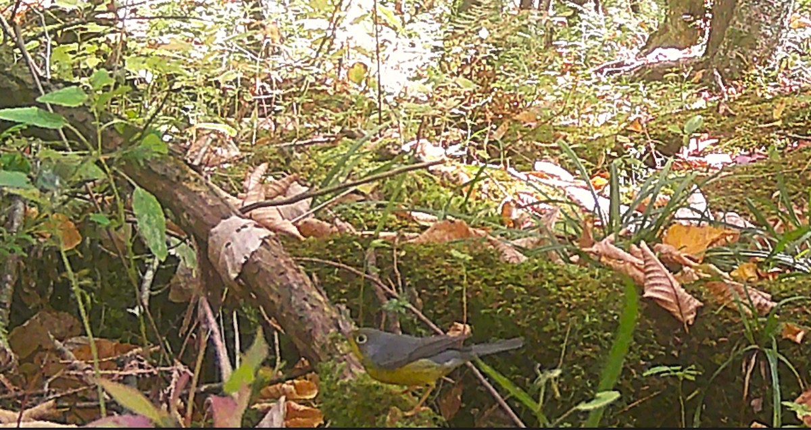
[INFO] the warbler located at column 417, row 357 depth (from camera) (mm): 849
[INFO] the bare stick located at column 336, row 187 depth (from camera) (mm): 1128
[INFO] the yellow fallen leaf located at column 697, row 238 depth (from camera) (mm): 1283
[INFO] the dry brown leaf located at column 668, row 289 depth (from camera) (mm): 1071
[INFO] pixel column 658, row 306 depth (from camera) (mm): 1066
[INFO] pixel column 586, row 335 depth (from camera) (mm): 1036
